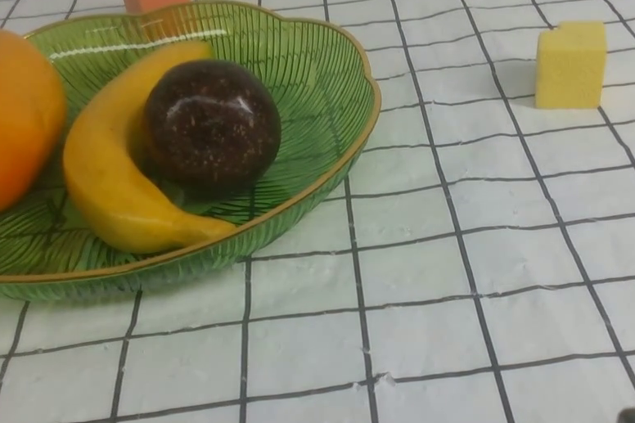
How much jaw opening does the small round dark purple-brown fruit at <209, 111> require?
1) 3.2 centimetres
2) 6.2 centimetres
2) 6.2 centimetres

